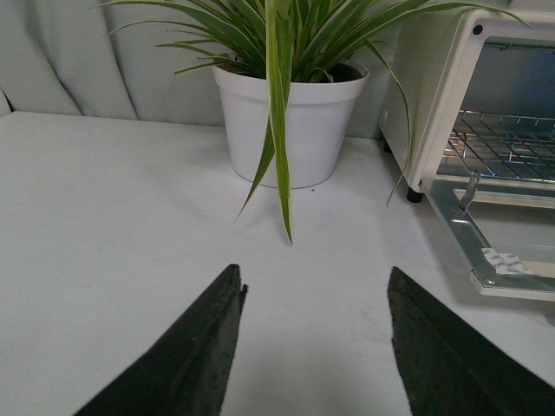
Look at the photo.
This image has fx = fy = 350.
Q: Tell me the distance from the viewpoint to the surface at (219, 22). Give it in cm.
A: 32.7 centimetres.
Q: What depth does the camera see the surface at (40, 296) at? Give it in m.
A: 0.267 metres.
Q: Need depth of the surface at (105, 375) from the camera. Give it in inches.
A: 8.6 inches.
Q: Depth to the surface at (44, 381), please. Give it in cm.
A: 21.3 centimetres.
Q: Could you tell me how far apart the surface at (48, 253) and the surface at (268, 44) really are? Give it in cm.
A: 26.5 centimetres.
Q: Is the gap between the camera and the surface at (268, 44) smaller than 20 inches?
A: Yes.
